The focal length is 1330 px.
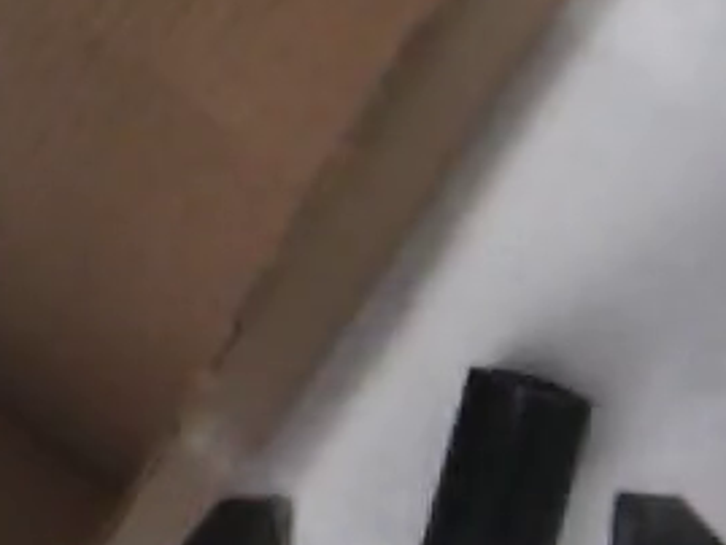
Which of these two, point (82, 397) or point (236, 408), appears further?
point (82, 397)

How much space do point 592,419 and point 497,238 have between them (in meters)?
0.028

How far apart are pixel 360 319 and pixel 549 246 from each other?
29mm

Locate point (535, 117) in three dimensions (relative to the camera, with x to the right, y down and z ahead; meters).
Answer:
(0.024, -0.022, 0.184)

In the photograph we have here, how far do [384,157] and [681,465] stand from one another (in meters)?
0.063

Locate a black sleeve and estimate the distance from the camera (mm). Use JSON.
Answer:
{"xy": [500, 505], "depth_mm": 172}

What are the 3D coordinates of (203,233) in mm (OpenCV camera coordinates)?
(-23, -6, 195)

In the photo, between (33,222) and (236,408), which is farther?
(33,222)

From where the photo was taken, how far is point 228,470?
0.184 m

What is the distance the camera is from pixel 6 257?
0.201m

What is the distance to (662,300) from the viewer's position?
181 millimetres

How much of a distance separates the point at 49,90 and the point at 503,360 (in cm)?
7.8

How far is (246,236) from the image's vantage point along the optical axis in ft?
0.636

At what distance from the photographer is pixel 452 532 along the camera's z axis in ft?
0.575

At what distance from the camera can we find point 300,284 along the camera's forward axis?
0.156 meters

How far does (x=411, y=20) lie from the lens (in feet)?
0.616

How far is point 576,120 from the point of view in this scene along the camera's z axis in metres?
0.183
